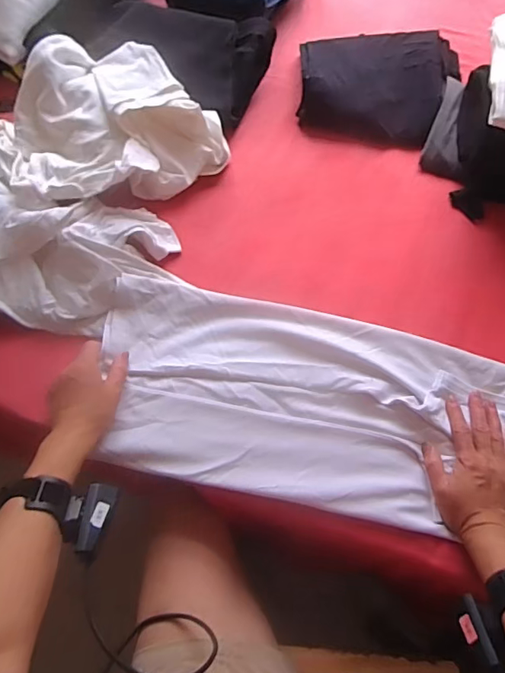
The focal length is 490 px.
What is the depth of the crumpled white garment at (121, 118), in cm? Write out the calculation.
Edge pixels: (14, 125), (222, 125)
Physical span ~ 29.4 cm
Apparent span = 222 - 14 = 208 px
Distance from the camera = focal length * physical span / apparent span = 490 * 29.4 / 208 = 69.3 cm
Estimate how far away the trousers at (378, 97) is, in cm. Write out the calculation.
Edge pixels: (301, 79), (460, 79)
Physical span ~ 25.8 cm
Apparent span = 460 - 301 = 159 px
Distance from the camera = focal length * physical span / apparent span = 490 * 25.8 / 159 = 79.5 cm
